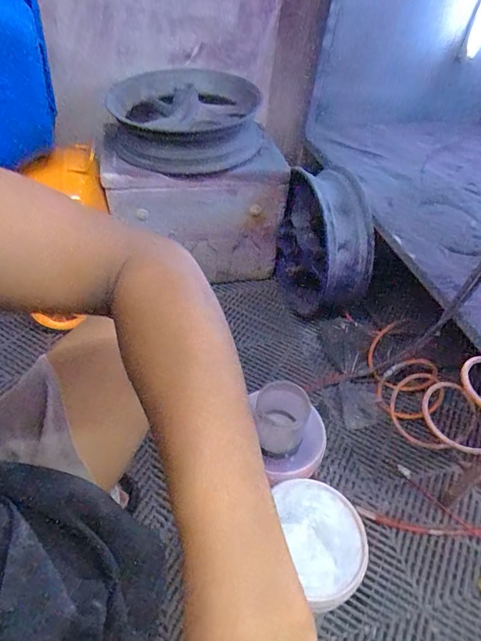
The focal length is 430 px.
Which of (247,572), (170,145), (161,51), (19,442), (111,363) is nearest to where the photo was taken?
(247,572)

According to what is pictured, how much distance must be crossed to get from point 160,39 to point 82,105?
259 mm

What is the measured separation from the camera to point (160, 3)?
1003 millimetres

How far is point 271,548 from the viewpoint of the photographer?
0.185m

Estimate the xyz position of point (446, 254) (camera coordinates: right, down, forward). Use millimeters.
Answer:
(403, -130, 832)

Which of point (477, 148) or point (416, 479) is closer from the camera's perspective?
point (416, 479)

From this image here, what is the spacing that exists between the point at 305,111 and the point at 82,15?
63.3cm

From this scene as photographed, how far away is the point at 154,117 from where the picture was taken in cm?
103.2

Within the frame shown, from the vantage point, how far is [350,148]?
1.153 m

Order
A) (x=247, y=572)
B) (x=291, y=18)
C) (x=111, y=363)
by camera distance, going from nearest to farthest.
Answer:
(x=247, y=572), (x=111, y=363), (x=291, y=18)

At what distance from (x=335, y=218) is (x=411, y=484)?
0.563 m

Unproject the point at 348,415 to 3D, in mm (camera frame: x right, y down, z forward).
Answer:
(231, 203, 908)

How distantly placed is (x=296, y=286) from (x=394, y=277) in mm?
272

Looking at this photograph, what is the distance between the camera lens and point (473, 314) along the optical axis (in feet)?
2.283

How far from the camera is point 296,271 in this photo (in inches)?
42.95

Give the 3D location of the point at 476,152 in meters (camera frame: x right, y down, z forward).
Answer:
(0.642, -0.458, 1.160)

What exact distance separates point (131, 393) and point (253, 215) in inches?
26.70

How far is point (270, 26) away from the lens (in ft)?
3.608

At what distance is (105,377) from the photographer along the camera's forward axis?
502 millimetres

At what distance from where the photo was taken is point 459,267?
802mm

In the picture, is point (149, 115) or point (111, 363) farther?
point (149, 115)

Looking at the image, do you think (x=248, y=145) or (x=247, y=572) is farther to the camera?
(x=248, y=145)

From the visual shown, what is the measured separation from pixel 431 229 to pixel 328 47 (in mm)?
627
